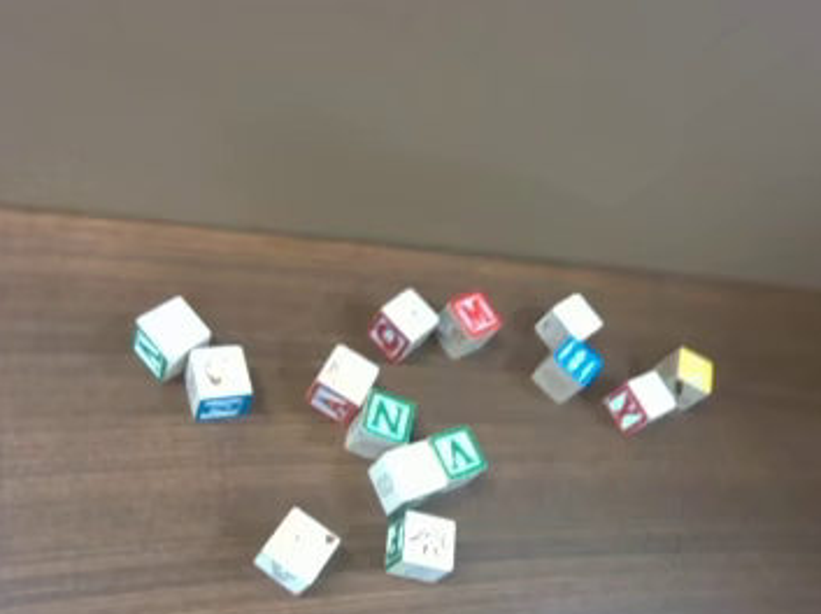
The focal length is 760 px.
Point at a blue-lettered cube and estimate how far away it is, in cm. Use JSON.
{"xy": [217, 380], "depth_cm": 41.4}
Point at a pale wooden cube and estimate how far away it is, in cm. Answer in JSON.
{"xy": [296, 554], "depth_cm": 38.8}
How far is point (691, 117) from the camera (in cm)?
47.1
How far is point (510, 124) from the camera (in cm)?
45.4
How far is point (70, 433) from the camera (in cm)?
40.2
